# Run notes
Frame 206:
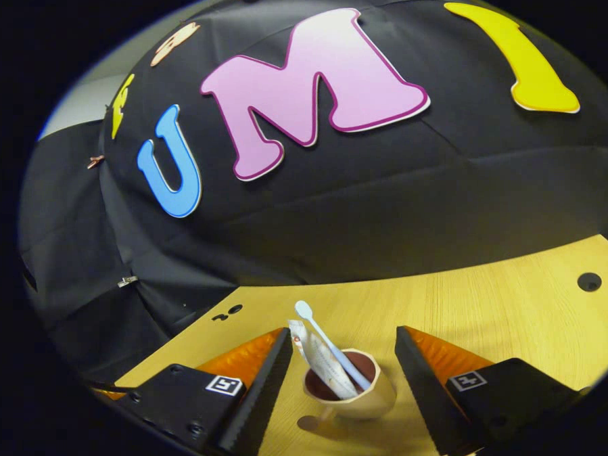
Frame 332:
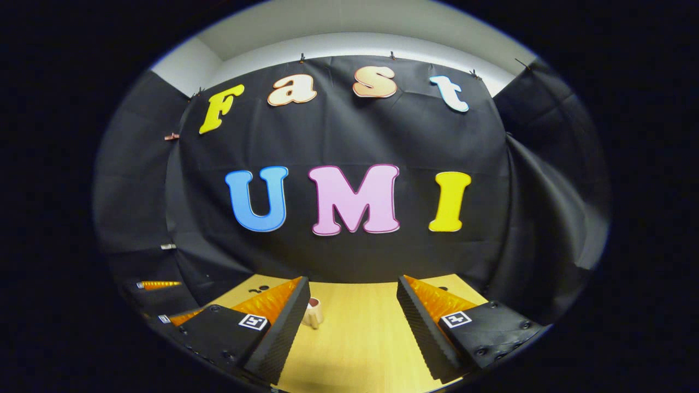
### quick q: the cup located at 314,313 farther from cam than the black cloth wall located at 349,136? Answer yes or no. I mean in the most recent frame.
no

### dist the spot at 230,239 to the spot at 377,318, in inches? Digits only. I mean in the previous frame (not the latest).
16.1

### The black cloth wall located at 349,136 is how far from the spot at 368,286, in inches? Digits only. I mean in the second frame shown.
29.9

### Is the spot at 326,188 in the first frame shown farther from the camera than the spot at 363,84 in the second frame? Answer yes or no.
no

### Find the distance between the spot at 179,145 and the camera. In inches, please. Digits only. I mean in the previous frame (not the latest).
17.1

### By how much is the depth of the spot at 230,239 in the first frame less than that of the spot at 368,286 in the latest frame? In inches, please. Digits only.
7.9

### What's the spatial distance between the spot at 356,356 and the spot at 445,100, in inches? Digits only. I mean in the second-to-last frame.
14.6

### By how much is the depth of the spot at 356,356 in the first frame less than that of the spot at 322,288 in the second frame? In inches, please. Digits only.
22.7

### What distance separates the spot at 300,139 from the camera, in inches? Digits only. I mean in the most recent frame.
25.7

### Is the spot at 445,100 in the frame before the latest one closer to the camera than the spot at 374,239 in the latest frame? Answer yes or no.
yes

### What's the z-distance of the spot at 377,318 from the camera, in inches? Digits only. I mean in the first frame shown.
12.8

